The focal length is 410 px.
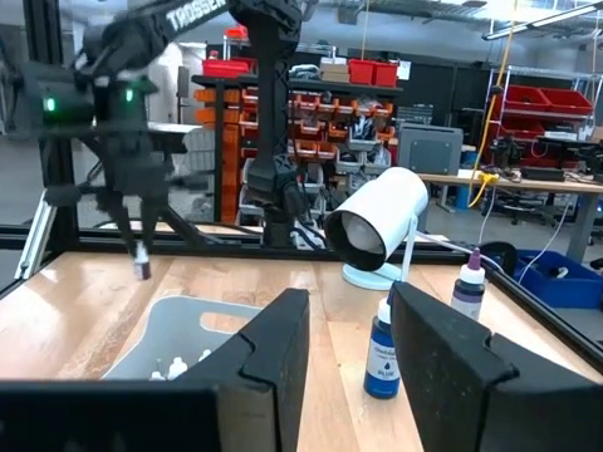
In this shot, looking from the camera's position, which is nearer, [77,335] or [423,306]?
[423,306]

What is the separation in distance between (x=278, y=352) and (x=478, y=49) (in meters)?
4.997

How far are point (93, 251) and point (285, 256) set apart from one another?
12.14 inches

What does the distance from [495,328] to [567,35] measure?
506.1 cm

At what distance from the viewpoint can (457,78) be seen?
3499 mm

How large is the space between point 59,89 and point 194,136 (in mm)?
2205

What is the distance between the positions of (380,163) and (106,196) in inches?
69.20

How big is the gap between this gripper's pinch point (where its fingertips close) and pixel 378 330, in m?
0.270

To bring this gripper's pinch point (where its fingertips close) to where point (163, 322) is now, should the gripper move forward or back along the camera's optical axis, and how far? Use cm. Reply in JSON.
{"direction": "forward", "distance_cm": 25.1}

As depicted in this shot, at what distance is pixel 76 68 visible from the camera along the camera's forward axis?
425 millimetres

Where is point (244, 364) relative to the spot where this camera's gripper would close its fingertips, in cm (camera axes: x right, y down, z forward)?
(-2.2, 0.2, -4.6)

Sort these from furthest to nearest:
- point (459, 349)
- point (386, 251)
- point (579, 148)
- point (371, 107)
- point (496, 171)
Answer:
1. point (579, 148)
2. point (496, 171)
3. point (371, 107)
4. point (386, 251)
5. point (459, 349)

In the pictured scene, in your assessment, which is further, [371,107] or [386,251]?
[371,107]

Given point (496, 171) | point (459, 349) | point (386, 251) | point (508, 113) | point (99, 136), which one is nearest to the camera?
point (459, 349)

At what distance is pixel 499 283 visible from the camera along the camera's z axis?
629 mm

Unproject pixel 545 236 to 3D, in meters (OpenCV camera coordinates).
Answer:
(1.991, 0.087, 3.246)

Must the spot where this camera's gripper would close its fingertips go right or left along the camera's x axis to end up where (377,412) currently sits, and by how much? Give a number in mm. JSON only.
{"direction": "right", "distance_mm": 54}

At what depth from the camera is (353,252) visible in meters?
0.592

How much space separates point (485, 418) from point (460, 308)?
431 mm

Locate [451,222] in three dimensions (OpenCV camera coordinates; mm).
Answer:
(1241, -26, 3326)

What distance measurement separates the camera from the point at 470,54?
428.3cm

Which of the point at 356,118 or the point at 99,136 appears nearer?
the point at 99,136

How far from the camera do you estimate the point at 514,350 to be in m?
0.067

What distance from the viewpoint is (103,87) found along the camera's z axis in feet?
1.424

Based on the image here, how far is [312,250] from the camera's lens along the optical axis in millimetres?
690

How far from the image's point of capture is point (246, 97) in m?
2.232

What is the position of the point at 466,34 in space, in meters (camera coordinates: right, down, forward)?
(1.760, -2.039, 4.271)
